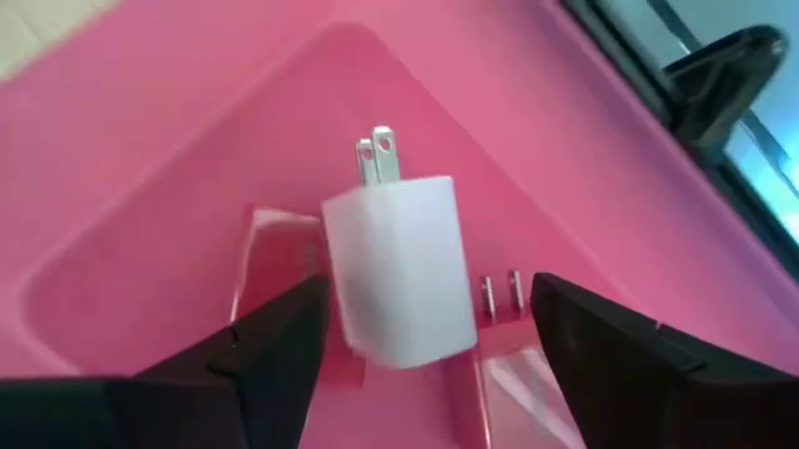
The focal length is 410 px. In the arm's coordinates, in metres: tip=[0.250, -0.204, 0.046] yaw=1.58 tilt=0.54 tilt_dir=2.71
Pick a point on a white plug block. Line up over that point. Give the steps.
White plug block: pixel (392, 226)
Where the gripper would land: (437, 293)
Gap right in the image ~ -0.015 m
Gap up in the image ~ 0.016 m
Image right, in the arm's axes = (cos(yaw), sin(yaw)) = (cos(1.58), sin(1.58)) = (-0.009, 1.000)
Image up, in the arm's axes = (-sin(yaw), cos(yaw)) = (-1.000, -0.009)
Move = gap right * image right + gap up * image up = -0.015 * (-0.009, 1.000) + 0.016 * (-1.000, -0.009) = (-0.016, -0.015) m
New position = tip + move = (0.250, -0.204) + (-0.016, -0.015) = (0.234, -0.219) m
Length of the move = sqrt((-0.016)**2 + (-0.015)**2) = 0.022 m
Lined up before moving (within 0.02 m)? 0.022 >= 0.02, so no
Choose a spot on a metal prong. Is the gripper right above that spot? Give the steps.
Metal prong: pixel (487, 284)
Where the gripper would land: (437, 293)
Gap right in the image ~ 0.043 m
Gap up in the image ~ 0.000 m
Image right, in the arm's axes = (cos(yaw), sin(yaw)) = (cos(1.58), sin(1.58)) = (-0.009, 1.000)
Image up, in the arm's axes = (-sin(yaw), cos(yaw)) = (-1.000, -0.009)
Move = gap right * image right + gap up * image up = 0.043 * (-0.009, 1.000) + 0.000 * (-1.000, -0.009) = (0.000, 0.043) m
New position = tip + move = (0.250, -0.204) + (0.000, 0.043) = (0.250, -0.161) m
Length of the move = sqrt(0.000**2 + 0.043**2) = 0.043 m
Lined up (within 0.02 m)? 0.043 >= 0.02, so no
